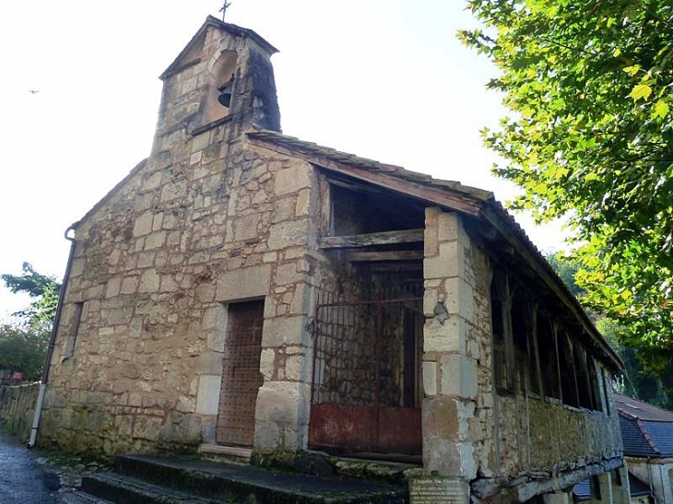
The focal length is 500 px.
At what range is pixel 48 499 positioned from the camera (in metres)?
4.76

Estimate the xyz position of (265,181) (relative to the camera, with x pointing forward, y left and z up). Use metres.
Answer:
(6.07, 0.87, 0.85)

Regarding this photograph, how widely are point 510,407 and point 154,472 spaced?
12.1 ft

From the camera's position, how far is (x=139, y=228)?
7.54 m

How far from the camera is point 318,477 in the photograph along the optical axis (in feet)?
14.4

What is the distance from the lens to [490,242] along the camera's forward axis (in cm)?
530

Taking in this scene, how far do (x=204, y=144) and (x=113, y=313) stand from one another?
9.33 ft

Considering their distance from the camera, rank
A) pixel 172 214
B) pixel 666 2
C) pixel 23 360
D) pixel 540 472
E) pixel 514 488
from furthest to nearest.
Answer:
pixel 23 360 → pixel 172 214 → pixel 540 472 → pixel 514 488 → pixel 666 2

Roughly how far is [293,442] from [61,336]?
533 centimetres

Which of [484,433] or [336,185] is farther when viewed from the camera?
[336,185]

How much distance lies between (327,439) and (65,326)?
5.48 meters

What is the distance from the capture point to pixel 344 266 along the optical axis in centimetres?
587

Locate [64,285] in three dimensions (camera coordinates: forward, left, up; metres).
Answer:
(8.56, 4.65, -0.57)

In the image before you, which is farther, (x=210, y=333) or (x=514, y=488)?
(x=210, y=333)

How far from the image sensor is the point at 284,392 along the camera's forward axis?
5.01 metres

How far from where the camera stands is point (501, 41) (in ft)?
21.7

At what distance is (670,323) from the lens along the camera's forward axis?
6.44m

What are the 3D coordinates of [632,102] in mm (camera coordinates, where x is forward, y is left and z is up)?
(4465, -2645, 1333)

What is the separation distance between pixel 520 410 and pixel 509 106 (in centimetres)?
413

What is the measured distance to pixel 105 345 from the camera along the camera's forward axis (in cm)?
736

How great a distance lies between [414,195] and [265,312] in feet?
6.76

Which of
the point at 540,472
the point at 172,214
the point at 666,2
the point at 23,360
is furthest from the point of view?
the point at 23,360

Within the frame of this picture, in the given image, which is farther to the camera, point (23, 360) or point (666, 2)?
point (23, 360)
